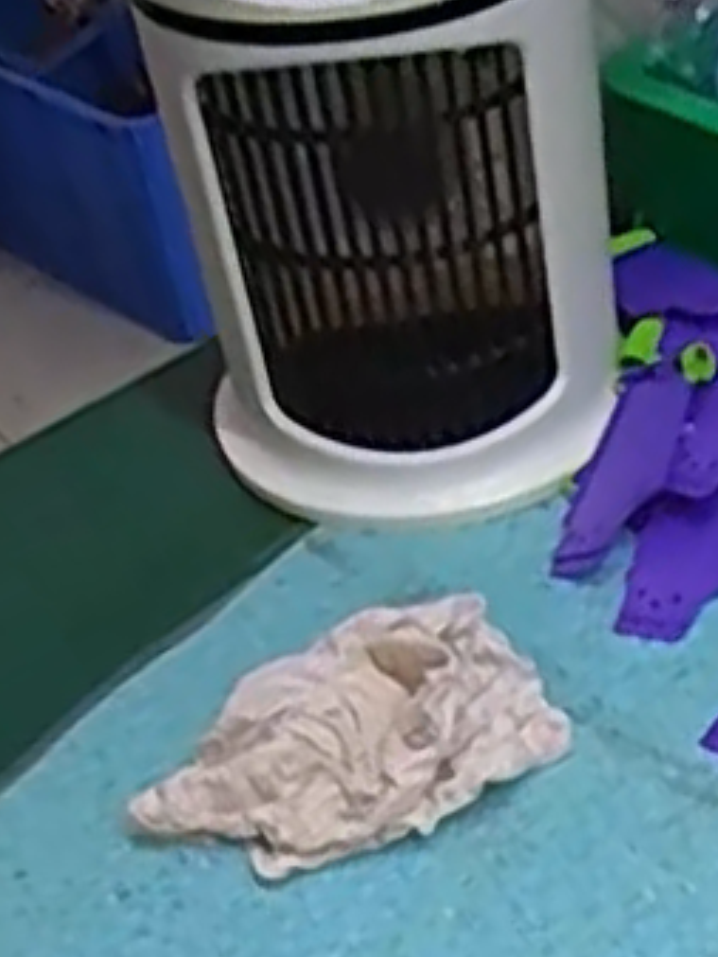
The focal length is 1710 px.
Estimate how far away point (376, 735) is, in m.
0.453
